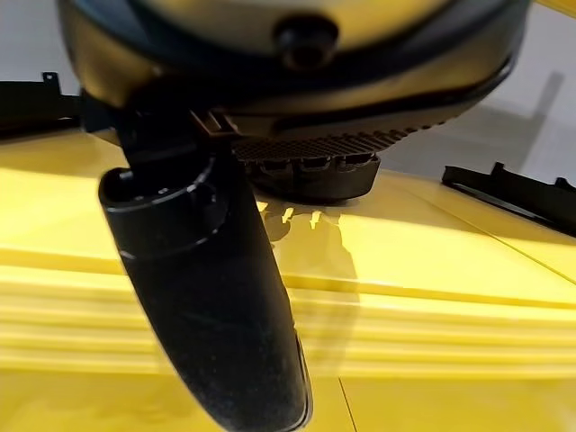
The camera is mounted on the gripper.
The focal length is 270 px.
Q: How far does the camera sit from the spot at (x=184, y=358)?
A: Approx. 65 mm
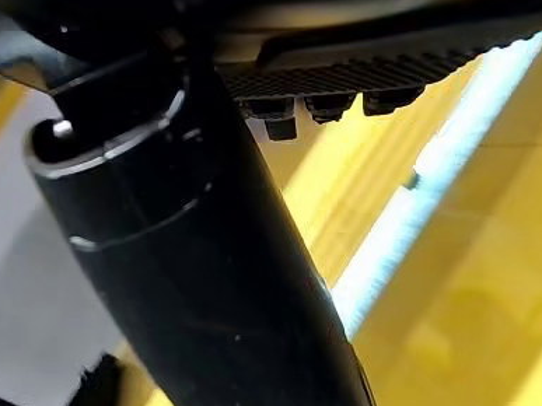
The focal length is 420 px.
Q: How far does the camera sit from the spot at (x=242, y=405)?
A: Approx. 69 mm
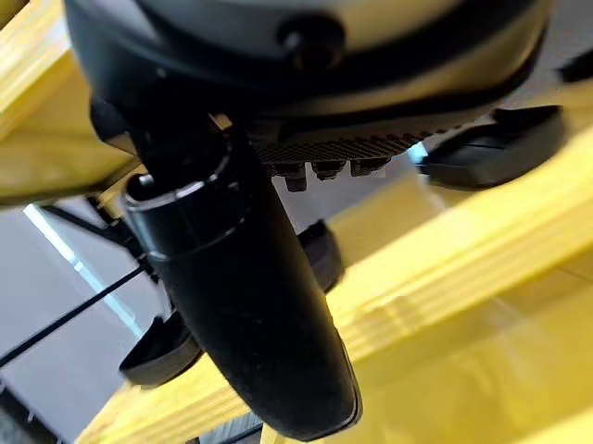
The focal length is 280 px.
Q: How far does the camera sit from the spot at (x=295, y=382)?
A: Approx. 69 mm
